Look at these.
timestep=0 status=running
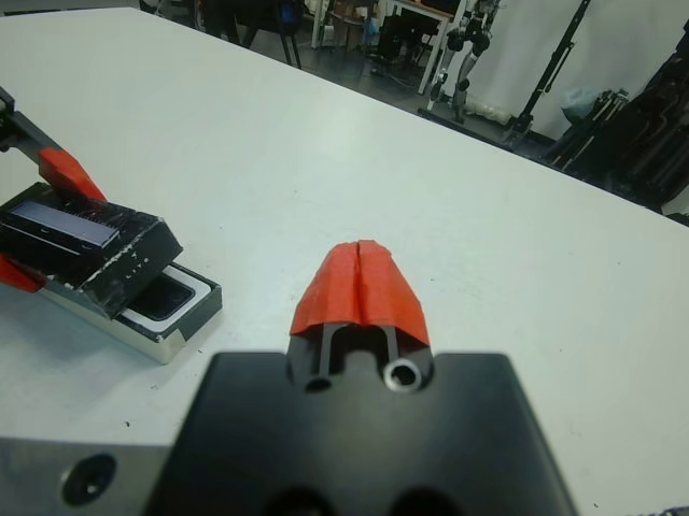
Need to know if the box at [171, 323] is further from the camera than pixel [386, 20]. no
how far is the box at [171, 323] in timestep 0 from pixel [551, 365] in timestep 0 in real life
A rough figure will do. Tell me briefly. The distance is about 0.26 meters.
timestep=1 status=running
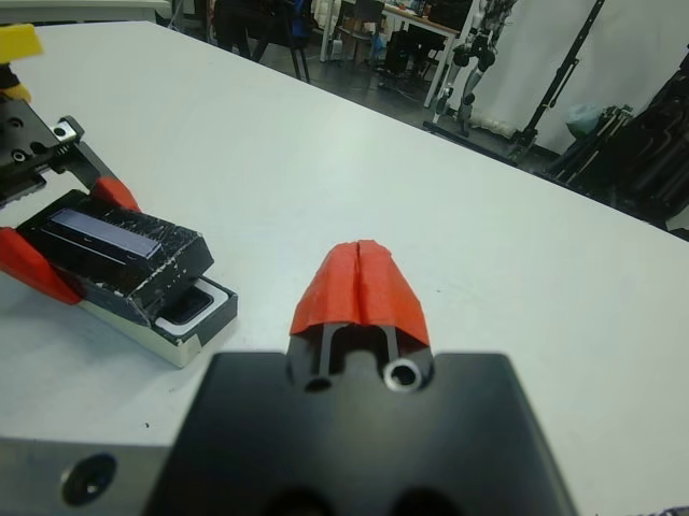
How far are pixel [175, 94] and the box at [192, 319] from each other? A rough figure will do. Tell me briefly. Just about 0.44 meters.
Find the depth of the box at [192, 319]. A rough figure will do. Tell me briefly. It's 0.19 meters away.
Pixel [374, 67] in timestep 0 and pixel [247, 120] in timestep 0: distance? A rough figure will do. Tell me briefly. approx 4.00 meters
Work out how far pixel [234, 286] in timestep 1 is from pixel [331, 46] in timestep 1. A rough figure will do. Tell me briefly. The distance is about 4.22 meters.
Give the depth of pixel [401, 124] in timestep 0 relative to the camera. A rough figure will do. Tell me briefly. 0.54 meters or so.
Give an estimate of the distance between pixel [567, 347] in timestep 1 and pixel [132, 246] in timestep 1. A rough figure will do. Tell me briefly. My estimate is 0.33 meters.
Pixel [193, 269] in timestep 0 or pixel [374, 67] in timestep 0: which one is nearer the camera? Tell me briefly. Pixel [193, 269] in timestep 0 is in front.
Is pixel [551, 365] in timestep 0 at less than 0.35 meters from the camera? yes
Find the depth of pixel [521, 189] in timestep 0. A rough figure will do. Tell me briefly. I'd estimate 0.46 meters.
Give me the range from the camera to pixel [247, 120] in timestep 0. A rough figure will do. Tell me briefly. Close to 0.42 meters.
